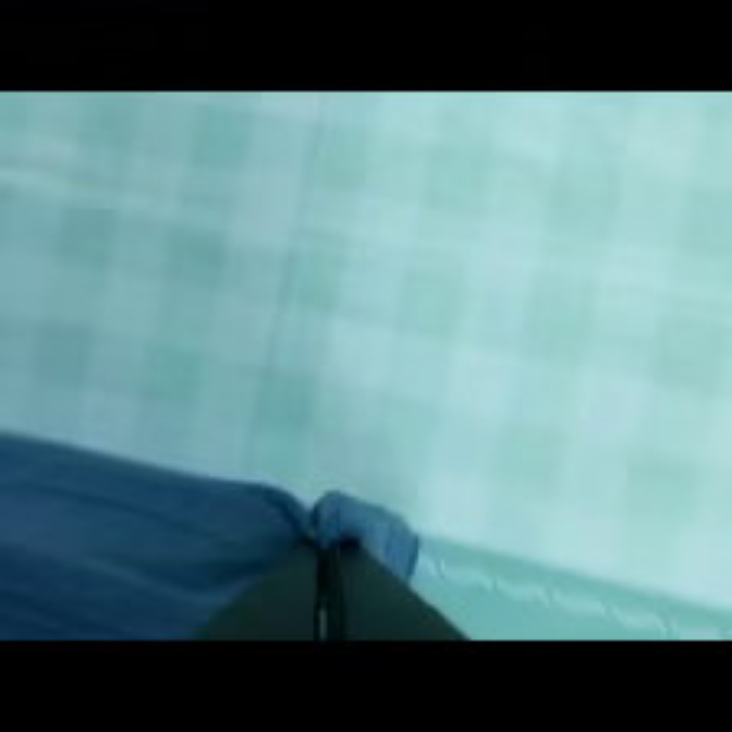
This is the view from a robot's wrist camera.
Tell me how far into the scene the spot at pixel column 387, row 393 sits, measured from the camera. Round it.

48 cm

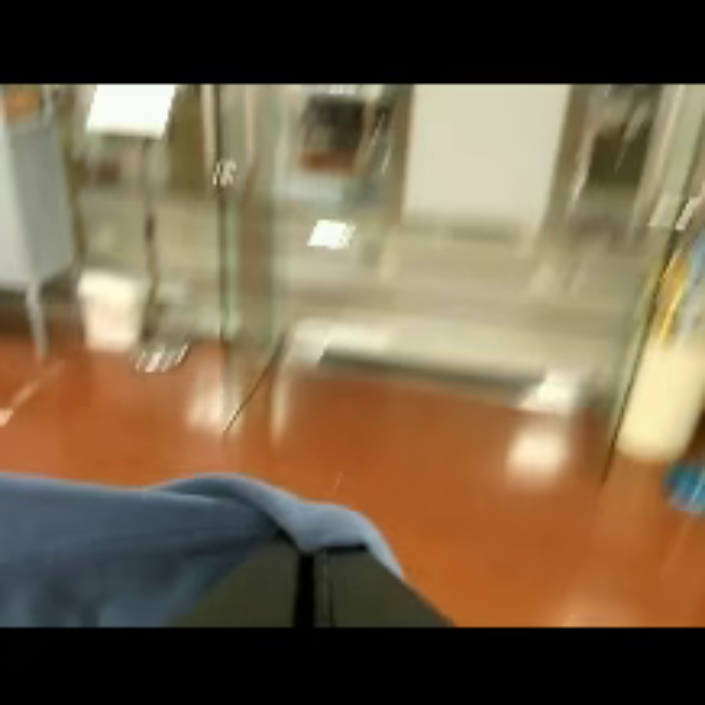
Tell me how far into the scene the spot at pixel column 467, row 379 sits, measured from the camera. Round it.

296 cm

